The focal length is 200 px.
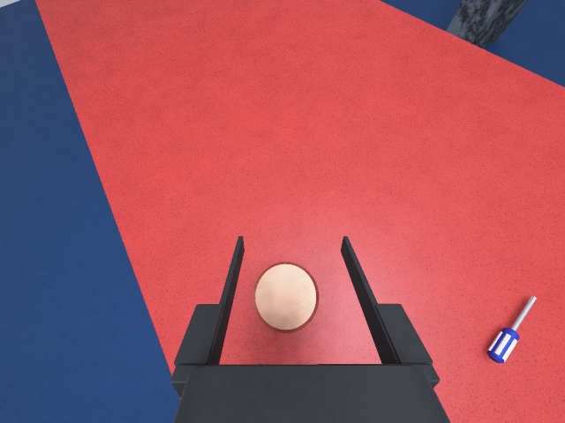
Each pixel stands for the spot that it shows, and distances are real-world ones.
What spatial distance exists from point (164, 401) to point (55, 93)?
222.0 cm

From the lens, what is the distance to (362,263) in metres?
0.301

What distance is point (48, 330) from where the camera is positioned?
88.5cm

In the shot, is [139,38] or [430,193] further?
[139,38]

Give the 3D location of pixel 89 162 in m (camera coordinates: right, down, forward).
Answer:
(-1.184, -0.301, 1.258)

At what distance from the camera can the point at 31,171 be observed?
49.82 inches

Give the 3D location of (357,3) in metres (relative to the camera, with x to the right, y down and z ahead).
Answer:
(0.216, -0.595, 0.586)

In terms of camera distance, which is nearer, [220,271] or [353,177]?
[220,271]

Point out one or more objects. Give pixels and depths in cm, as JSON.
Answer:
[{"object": "can", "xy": [286, 297], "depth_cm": 25.8}, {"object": "screwdriver", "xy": [508, 337], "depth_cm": 24.1}]

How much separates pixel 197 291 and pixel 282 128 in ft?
1.102

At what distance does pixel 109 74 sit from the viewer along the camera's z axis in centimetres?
54.1

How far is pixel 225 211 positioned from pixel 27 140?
1976 millimetres

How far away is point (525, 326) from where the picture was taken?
0.256 meters

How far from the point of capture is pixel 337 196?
34.7 centimetres

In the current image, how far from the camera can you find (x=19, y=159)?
1.313 m

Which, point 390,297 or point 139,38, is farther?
point 139,38

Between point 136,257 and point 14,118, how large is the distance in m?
2.192

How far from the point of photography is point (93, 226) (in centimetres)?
107.5
